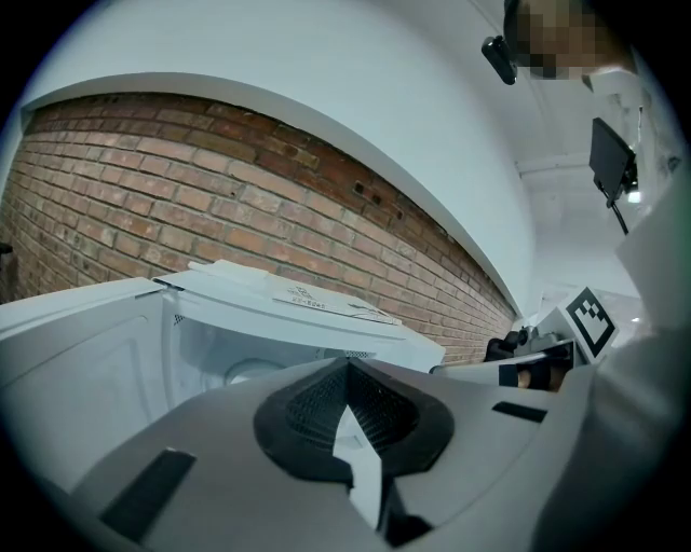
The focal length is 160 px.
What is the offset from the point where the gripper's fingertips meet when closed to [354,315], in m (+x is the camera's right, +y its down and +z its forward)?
(0.008, 0.010, 0.155)

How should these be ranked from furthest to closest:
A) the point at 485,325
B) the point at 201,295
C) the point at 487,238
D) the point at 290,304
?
1. the point at 485,325
2. the point at 487,238
3. the point at 290,304
4. the point at 201,295

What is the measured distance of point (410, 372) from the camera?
0.080 meters

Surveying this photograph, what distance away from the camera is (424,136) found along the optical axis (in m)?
0.416

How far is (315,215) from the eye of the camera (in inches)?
18.24

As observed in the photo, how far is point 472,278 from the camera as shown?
0.918 metres

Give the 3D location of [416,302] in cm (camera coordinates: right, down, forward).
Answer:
(32.0, 11.5, 69.5)

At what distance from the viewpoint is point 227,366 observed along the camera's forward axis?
0.959 ft

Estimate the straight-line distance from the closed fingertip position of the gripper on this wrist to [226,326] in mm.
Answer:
141

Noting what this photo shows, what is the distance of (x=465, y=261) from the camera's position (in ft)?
2.783

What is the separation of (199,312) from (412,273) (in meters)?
0.687

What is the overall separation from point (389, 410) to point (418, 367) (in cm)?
22.0

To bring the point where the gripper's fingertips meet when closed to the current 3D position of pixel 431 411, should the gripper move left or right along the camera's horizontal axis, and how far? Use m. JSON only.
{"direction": "right", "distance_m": 0.023}

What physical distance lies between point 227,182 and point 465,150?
0.924 m

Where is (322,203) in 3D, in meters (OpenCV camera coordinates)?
(-0.069, -0.223, 0.465)

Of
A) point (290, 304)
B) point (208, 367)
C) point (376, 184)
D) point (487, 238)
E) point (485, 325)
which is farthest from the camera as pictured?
point (485, 325)

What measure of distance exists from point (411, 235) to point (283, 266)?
504mm

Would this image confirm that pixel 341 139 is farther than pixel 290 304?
Yes

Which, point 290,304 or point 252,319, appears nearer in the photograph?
point 252,319

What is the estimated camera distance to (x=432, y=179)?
45.1cm

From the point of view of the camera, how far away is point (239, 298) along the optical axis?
168mm

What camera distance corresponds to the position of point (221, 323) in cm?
14.7

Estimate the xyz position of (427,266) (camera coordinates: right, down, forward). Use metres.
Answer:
(0.371, -0.046, 0.694)

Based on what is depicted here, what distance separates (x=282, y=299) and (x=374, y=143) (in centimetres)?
43.4

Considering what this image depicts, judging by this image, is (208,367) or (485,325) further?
(485,325)

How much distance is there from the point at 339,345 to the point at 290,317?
0.075 m

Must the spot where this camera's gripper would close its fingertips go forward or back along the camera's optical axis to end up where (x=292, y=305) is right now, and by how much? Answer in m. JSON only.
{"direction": "forward", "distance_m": 0.105}
